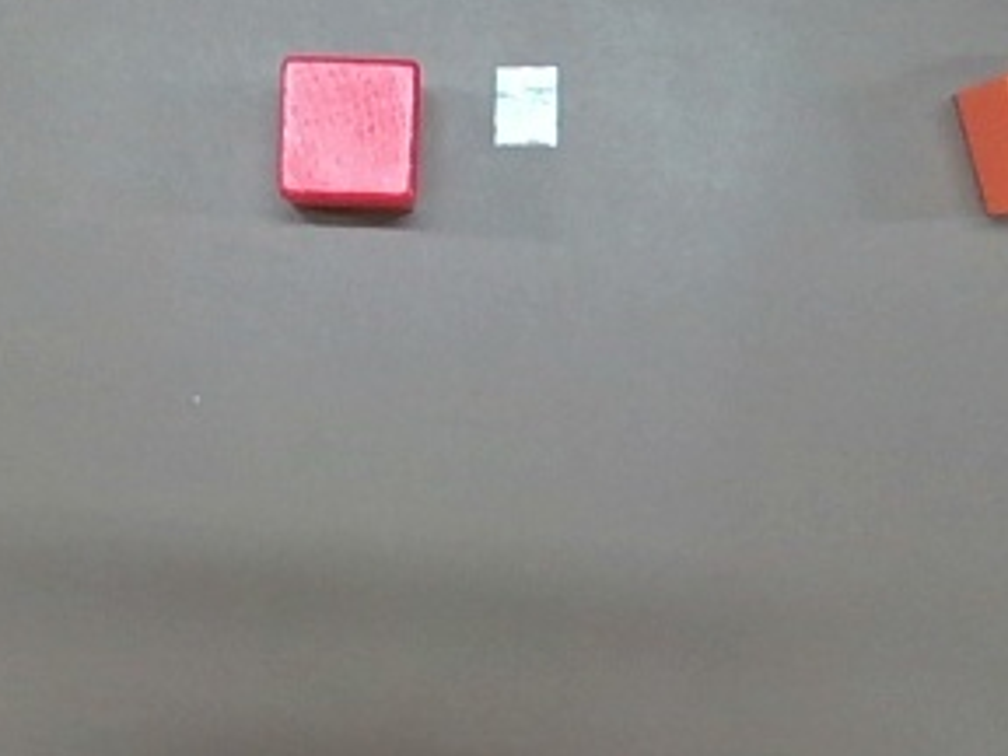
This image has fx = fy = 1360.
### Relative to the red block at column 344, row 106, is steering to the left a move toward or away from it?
toward

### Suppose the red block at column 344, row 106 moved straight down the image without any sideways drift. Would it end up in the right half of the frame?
no

